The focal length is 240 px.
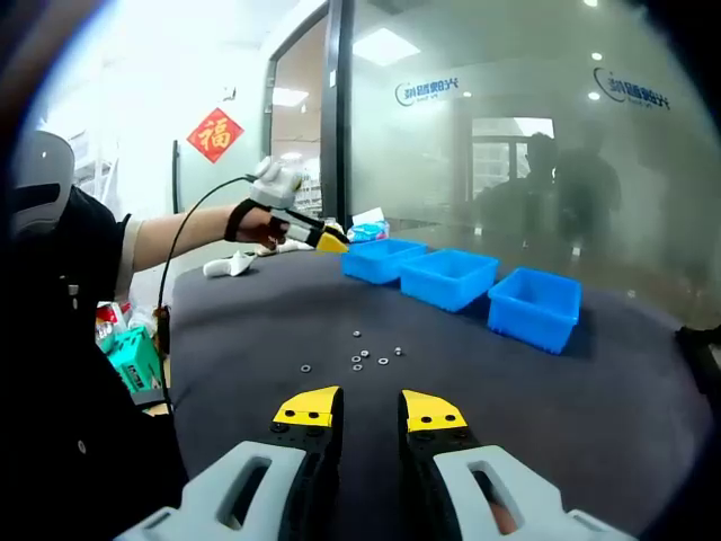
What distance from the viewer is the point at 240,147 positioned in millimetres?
1358

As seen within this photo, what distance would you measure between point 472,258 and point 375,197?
0.517 meters

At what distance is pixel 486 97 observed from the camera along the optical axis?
44.9 cm

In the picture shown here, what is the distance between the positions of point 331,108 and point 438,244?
73.4 centimetres

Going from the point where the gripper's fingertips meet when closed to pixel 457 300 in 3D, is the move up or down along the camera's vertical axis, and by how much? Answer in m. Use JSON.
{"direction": "up", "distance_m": 0.023}

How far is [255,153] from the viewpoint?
144.7cm

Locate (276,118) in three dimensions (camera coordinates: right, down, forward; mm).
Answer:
(-740, -1235, 1444)

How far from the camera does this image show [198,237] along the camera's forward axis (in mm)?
295

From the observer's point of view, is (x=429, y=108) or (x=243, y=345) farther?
(x=429, y=108)

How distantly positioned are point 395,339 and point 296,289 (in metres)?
0.233

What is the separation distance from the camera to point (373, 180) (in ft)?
2.729

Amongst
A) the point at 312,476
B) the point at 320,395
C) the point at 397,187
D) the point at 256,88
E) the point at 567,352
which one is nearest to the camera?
the point at 312,476

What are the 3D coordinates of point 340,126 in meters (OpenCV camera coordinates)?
(-0.129, -0.632, 0.849)

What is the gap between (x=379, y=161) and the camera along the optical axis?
785mm

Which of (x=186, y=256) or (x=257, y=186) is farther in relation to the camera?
(x=186, y=256)

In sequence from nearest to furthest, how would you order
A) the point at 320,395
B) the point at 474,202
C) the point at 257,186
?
the point at 320,395 → the point at 257,186 → the point at 474,202

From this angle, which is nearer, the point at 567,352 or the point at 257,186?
the point at 567,352

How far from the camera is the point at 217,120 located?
3.852 feet

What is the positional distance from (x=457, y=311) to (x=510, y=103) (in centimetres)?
55.6

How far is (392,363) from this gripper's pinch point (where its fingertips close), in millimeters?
105

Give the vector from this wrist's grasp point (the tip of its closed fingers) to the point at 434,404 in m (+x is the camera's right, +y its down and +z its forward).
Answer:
(0.015, -0.003, -0.041)

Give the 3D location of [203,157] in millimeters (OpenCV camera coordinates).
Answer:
(-1201, -859, 1221)

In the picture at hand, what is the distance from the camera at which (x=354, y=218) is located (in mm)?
802

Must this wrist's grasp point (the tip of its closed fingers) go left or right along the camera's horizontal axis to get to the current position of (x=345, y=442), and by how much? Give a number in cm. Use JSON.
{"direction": "left", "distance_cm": 3.0}

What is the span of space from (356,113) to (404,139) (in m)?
0.302

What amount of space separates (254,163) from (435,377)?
72.14 inches

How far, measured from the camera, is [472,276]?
1.075ft
